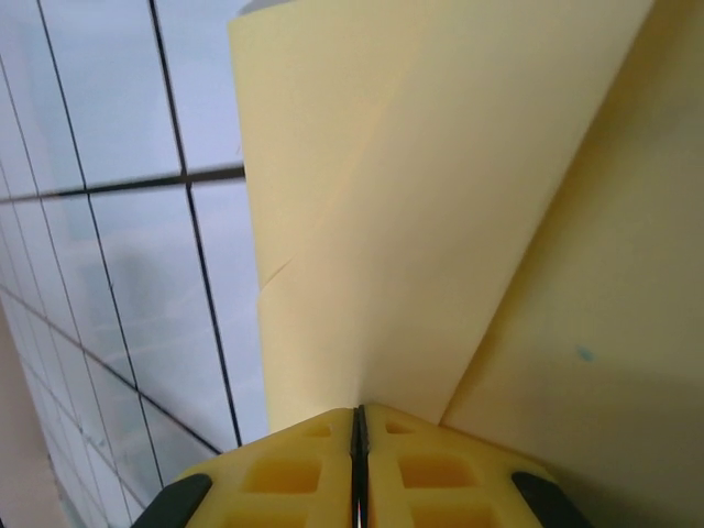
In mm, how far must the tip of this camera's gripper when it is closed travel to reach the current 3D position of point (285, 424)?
33

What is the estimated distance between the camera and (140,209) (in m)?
0.15

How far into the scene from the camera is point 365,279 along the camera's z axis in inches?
3.28

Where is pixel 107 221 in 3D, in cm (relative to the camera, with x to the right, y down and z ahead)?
(-10.4, -2.0, 18.3)

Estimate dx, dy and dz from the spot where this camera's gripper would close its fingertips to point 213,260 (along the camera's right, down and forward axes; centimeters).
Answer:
(-4.2, -3.7, 3.2)

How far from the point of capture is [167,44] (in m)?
0.11

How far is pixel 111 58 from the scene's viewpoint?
0.14 meters

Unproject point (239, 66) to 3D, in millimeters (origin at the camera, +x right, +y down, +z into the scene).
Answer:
(-24, -43, 92)

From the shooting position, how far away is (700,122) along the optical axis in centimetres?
4.4

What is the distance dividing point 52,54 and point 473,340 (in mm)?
208

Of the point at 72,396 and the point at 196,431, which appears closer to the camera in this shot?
the point at 196,431

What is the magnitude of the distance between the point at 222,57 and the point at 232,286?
0.190 ft

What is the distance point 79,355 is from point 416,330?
11.95 inches

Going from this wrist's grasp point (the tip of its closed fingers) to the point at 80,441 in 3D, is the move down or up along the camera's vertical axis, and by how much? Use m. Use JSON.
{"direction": "down", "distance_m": 0.125}

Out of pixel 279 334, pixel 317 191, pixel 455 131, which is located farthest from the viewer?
pixel 279 334

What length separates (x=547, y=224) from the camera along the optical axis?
0.06m

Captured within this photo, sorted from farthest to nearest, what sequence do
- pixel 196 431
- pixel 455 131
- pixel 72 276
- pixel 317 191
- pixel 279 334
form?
pixel 72 276 > pixel 196 431 > pixel 279 334 > pixel 317 191 > pixel 455 131

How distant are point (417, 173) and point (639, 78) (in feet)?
0.10

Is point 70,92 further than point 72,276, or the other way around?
point 72,276

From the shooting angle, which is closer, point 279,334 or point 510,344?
point 510,344

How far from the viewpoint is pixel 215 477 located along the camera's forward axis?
0.06 metres

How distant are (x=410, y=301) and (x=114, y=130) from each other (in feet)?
0.43

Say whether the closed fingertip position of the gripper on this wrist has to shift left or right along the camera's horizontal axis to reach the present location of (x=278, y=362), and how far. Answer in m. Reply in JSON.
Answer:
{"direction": "left", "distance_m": 0.021}

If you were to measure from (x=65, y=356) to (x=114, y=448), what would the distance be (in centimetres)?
9.4

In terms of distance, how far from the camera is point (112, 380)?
248 mm

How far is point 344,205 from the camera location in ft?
0.27

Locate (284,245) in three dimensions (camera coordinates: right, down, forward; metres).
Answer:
(-0.015, -0.005, 0.098)
